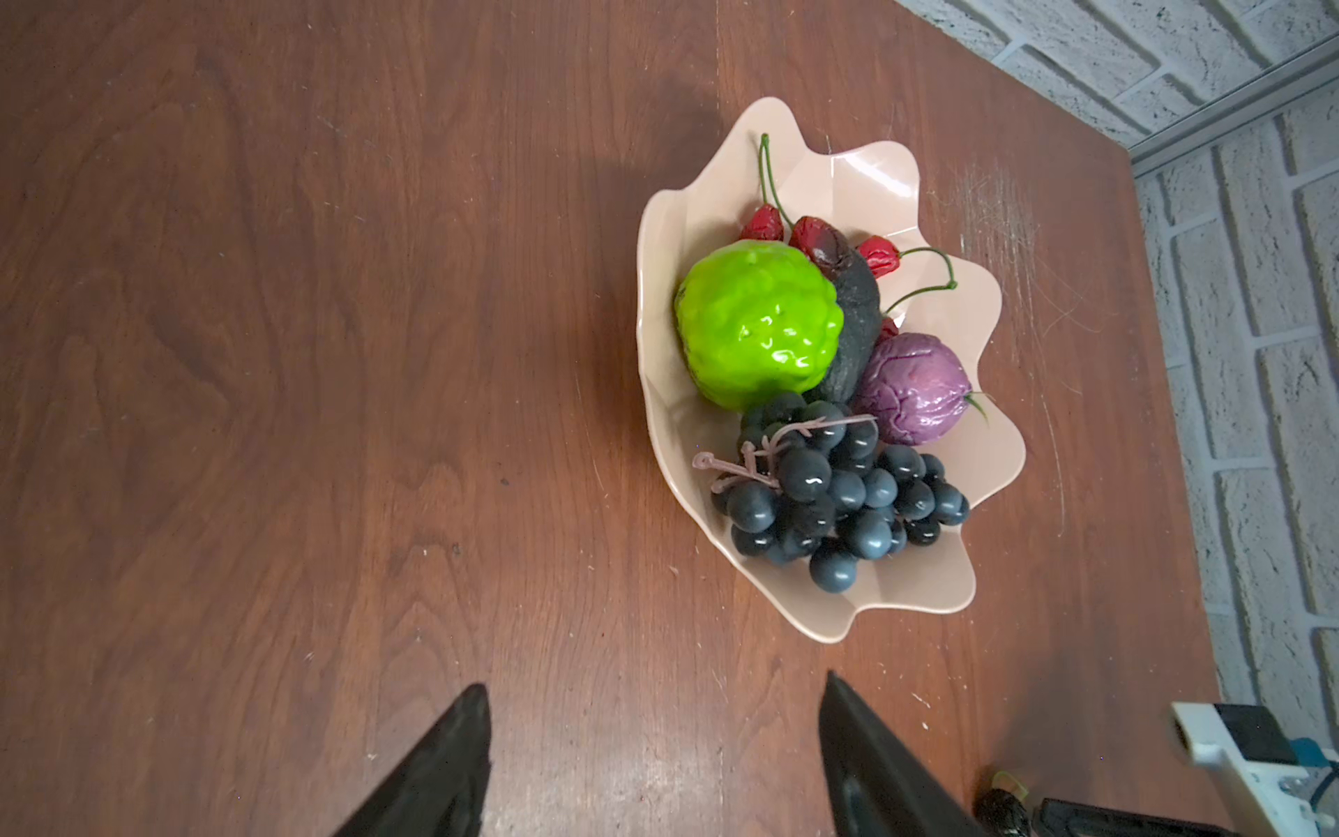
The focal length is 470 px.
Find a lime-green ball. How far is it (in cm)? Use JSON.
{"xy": [755, 300], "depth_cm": 21.4}
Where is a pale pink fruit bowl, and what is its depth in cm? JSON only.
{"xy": [858, 187], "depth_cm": 29.5}
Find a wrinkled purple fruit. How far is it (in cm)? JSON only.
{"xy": [913, 390], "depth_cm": 25.5}
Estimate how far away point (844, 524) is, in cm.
19.6
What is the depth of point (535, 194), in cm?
25.0
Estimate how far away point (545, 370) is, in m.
0.238
